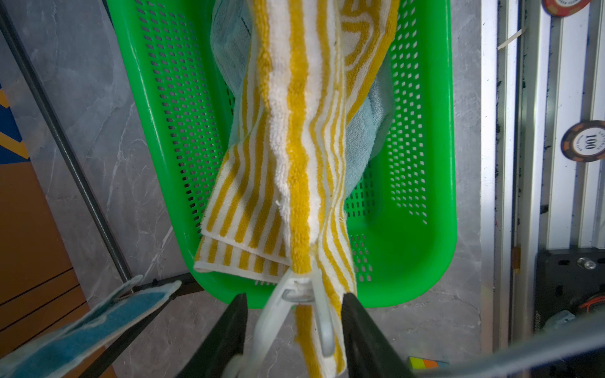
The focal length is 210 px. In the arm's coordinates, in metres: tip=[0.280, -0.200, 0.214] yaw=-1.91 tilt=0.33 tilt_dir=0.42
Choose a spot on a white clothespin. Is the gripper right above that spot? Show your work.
White clothespin: at (295, 294)
Spot straight below the gripper: (298, 300)
Error right in the picture ≈ -0.003 m
Error up in the picture ≈ 0.001 m
Picture right, in the arm's axes = (cos(yaw), sin(yaw)) = (cos(-1.91), sin(-1.91)) = (-0.333, -0.943)
Picture up, in the arm's axes = (-sin(yaw), cos(yaw)) = (0.943, -0.333)
Move = error right × picture right + error up × picture up = -0.003 × (-0.333, -0.943) + 0.001 × (0.943, -0.333) = (0.002, 0.002) m
Target = tip + move = (0.280, -0.200) + (0.002, 0.002) = (0.282, -0.198) m
Distance to move = √(0.002² + 0.002²) = 0.003 m
Lined up (within 0.02 m)? 0.003 < 0.02, so yes
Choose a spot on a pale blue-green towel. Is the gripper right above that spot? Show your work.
Pale blue-green towel: at (363, 131)
Spot straight below the gripper: (298, 300)
Error right in the picture ≈ 0.033 m
Error up in the picture ≈ 0.072 m
Picture right, in the arm's axes = (cos(yaw), sin(yaw)) = (cos(-1.91), sin(-1.91)) = (-0.333, -0.943)
Picture up, in the arm's axes = (-sin(yaw), cos(yaw)) = (0.943, -0.333)
Move = error right × picture right + error up × picture up = 0.033 × (-0.333, -0.943) + 0.072 × (0.943, -0.333) = (0.057, -0.055) m
Target = tip + move = (0.280, -0.200) + (0.057, -0.055) = (0.337, -0.255) m
Distance to move = √(0.057² + (-0.055)²) = 0.079 m
Lined up (within 0.02 m)? 0.079 ≥ 0.02, so no
